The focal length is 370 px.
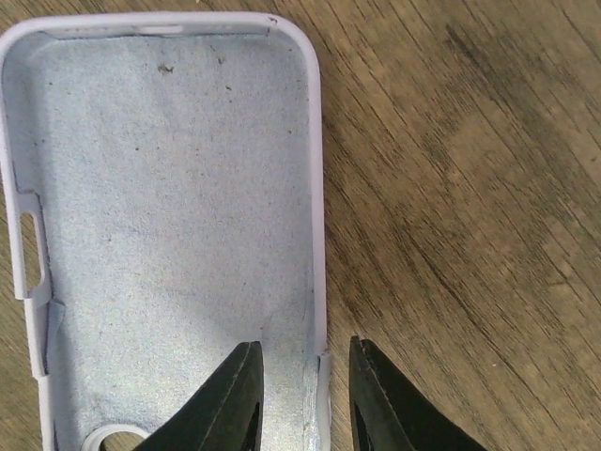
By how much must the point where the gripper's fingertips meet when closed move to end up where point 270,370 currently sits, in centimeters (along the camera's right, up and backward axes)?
(-1.0, -0.5, -0.9)

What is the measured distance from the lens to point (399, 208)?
0.103m

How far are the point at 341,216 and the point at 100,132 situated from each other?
6.7 cm

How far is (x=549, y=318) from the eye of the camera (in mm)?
109

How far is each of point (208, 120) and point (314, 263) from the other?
47 mm

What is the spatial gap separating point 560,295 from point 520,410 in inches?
1.50

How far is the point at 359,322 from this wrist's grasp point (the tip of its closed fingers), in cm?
2.1

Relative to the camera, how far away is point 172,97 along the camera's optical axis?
9.5 centimetres

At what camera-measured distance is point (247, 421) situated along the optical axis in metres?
0.076

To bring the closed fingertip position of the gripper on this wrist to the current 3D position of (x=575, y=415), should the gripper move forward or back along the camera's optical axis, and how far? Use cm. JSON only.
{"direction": "forward", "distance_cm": 1.9}

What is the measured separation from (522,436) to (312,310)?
8.1 centimetres

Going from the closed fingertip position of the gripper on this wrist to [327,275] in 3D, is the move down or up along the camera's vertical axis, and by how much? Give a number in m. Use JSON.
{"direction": "up", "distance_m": 0.021}

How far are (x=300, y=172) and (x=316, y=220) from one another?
14mm

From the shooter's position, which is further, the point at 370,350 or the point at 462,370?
the point at 462,370

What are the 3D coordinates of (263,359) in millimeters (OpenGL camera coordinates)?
(-12, -37, -104)

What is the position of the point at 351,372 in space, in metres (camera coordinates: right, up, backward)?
(0.013, -0.038, -0.097)

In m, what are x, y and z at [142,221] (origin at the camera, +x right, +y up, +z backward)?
(-0.043, 0.002, -0.098)

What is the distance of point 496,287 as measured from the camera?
0.107 metres

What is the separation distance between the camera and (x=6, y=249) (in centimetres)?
10.1

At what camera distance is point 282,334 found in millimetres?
103

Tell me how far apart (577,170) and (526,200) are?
1.6 centimetres

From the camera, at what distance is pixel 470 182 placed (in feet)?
0.335

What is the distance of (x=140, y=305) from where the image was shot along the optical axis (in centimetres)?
10.2
